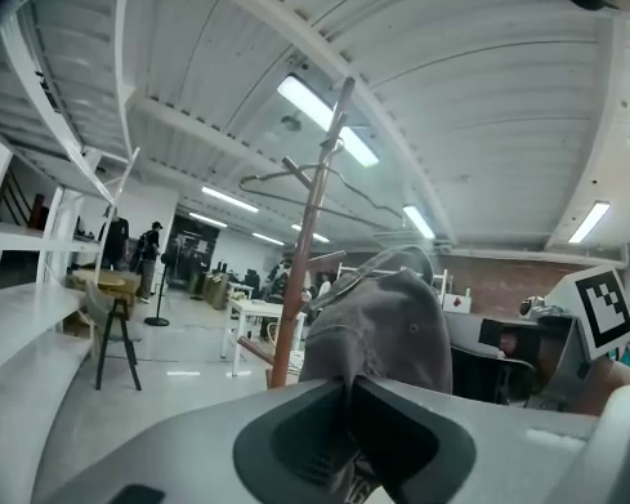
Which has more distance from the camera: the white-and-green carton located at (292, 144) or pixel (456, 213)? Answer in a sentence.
I can't tell, because I don't see any white-and-green carton.
Which one is less deep in the scene, pixel (205, 348) or pixel (501, 235)? Answer in a sentence.
That's pixel (205, 348).
